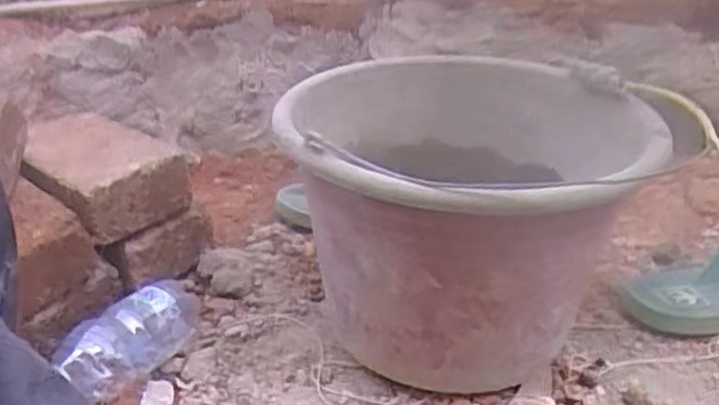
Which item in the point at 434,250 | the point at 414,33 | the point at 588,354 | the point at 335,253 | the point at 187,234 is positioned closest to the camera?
the point at 434,250

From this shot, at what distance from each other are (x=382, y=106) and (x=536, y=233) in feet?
0.78

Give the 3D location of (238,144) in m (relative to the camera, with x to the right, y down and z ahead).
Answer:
(-0.271, -0.130, 1.663)

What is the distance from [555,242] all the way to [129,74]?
1388mm

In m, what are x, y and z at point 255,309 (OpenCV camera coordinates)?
(-0.095, 0.097, 0.674)

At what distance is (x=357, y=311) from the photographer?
0.56 metres

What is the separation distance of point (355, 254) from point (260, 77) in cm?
116.6

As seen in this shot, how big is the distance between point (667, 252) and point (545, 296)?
11.23 inches

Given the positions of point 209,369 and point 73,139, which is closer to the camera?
point 209,369

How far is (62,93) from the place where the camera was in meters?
1.74

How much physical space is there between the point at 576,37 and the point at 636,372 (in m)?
0.99

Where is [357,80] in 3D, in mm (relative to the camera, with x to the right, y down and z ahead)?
(-2, -102, 632)

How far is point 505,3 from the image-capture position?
143.3 cm

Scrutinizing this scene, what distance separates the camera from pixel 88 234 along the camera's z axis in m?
0.60

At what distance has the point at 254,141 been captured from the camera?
5.429 ft

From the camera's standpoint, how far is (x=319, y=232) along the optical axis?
54.4cm

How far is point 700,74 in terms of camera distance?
4.677ft

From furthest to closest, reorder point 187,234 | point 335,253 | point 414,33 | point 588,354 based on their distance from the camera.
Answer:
1. point 414,33
2. point 187,234
3. point 588,354
4. point 335,253

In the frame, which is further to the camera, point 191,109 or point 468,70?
point 191,109

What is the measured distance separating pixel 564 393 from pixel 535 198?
0.609 ft

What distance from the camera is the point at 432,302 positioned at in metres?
0.51

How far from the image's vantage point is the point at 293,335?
2.134 feet
